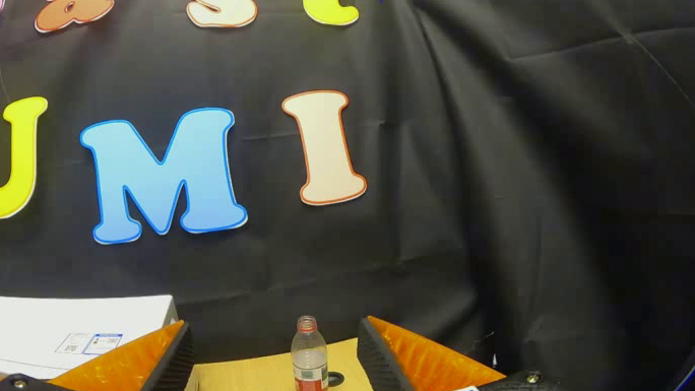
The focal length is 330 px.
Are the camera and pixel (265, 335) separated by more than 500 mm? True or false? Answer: True
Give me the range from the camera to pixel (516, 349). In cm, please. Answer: 65.9 cm.
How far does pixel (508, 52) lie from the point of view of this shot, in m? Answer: It's roughly 0.632 m from the lens.
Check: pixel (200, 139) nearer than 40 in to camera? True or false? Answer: True
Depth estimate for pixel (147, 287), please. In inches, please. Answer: I'd estimate 22.2 in.
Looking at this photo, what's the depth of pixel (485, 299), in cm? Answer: Its depth is about 76.3 cm.
